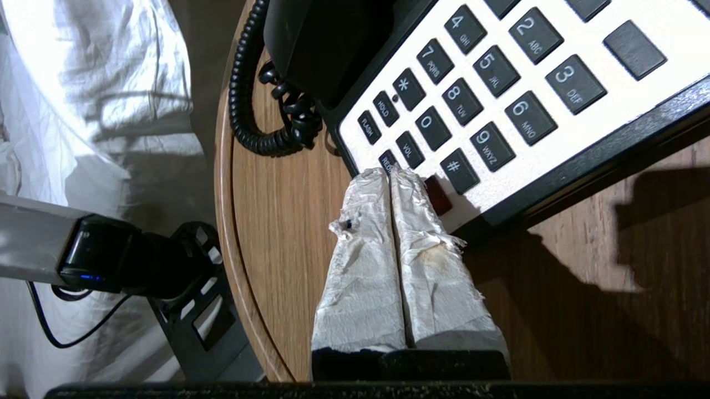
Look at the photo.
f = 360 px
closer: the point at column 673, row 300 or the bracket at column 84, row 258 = the point at column 673, row 300
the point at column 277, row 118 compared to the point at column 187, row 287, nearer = the point at column 277, row 118
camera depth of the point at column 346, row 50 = 16 cm
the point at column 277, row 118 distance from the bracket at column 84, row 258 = 29 cm
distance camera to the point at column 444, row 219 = 14 cm
